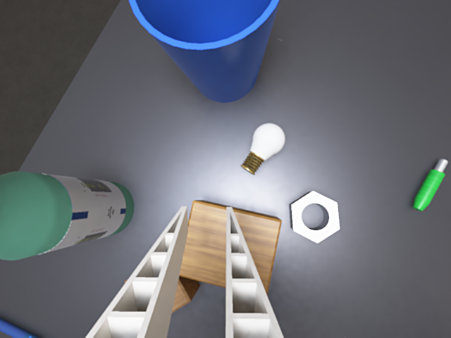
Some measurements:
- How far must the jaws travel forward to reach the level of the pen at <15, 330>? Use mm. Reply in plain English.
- Along where the gripper points, the separation between its tips and the pen at <15, 330> is 25 millimeters.
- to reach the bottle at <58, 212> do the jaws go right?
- No
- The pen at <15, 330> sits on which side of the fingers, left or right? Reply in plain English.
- The lateral correction needed for the pen at <15, 330> is to the left.
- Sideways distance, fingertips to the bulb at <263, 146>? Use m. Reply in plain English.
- In the left-right direction, the bulb at <263, 146> is displaced from the claw by 0.038 meters right.
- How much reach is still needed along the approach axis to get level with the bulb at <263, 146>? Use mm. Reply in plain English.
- Only counting the approach direction, the bulb at <263, 146> is forward of the fingertip plane by 64 millimeters.
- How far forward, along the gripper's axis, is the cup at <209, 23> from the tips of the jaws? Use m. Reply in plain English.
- The approach depth from the fingertips to the cup at <209, 23> is about 0.108 meters.
